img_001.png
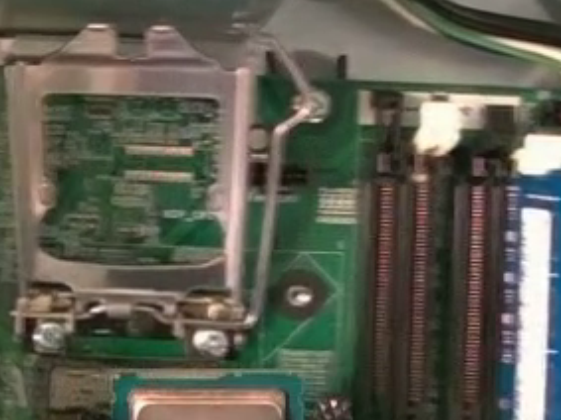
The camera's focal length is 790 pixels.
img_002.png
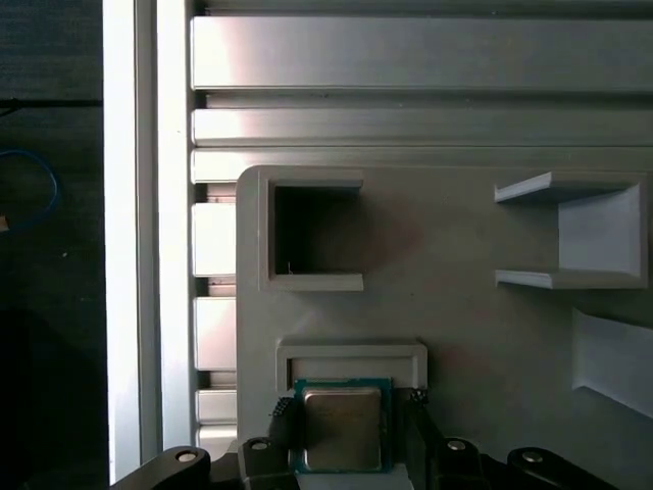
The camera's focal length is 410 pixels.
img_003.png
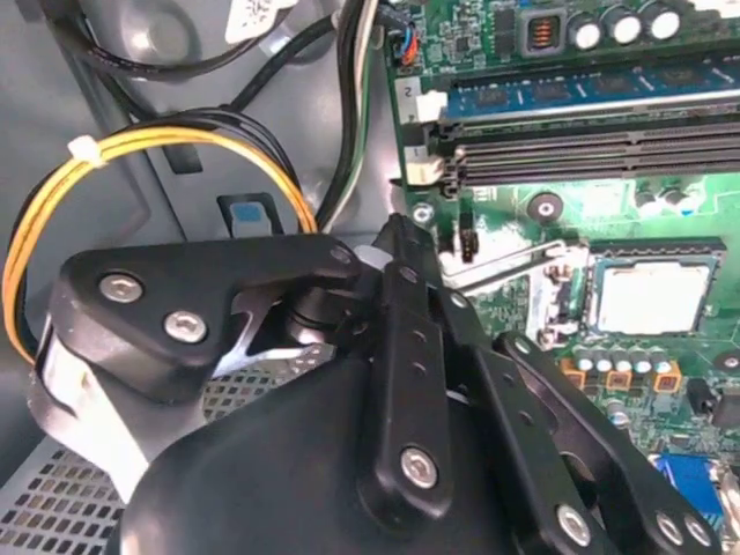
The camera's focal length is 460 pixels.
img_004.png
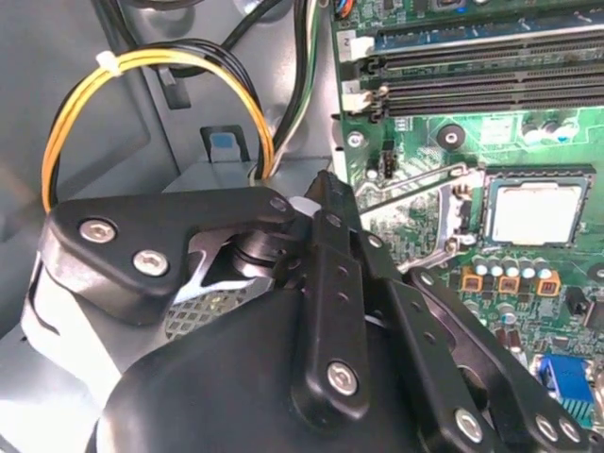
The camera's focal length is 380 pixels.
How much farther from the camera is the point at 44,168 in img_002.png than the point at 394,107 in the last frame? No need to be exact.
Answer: 85 cm
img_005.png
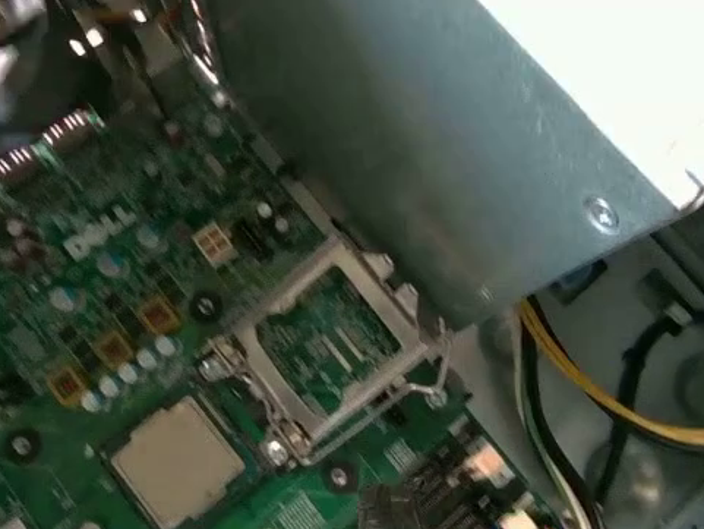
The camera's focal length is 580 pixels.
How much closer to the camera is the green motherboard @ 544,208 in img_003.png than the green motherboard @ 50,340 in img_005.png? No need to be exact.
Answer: 4 cm
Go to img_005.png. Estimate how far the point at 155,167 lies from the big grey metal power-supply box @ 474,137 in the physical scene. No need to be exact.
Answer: 15 cm
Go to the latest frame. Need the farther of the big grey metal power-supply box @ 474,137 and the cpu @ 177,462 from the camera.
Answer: The cpu
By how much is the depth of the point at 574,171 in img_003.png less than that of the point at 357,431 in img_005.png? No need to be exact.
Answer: 5 cm
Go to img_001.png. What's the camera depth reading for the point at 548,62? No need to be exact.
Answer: 18 cm
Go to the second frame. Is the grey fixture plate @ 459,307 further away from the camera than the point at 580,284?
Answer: Yes
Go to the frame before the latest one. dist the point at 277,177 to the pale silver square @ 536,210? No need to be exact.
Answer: 12 cm
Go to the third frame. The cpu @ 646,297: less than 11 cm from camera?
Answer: No
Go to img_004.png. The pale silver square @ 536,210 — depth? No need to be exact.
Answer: 17 cm
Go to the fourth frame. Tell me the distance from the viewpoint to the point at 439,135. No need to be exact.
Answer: 17 cm
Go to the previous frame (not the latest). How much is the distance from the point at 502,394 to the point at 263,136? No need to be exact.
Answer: 12 cm
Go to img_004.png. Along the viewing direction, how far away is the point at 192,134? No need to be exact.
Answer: 21 cm
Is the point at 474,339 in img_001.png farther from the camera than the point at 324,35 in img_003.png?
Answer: Yes
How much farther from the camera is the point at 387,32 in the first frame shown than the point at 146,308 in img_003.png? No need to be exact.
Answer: 12 cm
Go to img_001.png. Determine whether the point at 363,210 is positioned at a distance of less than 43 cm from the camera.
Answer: Yes
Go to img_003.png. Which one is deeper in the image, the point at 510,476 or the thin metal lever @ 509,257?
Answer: The thin metal lever @ 509,257
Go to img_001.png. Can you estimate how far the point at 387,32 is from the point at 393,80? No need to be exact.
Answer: 1 cm
